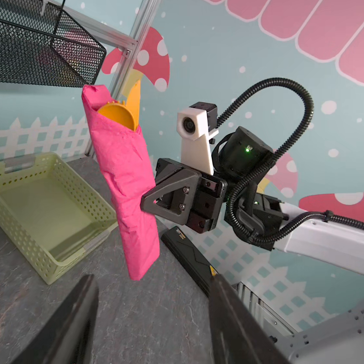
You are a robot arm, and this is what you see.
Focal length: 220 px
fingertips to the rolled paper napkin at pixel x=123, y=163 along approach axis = 127 millimeters
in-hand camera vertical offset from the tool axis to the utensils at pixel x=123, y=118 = up: 31 millimeters
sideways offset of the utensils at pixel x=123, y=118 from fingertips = left: 25 millimeters
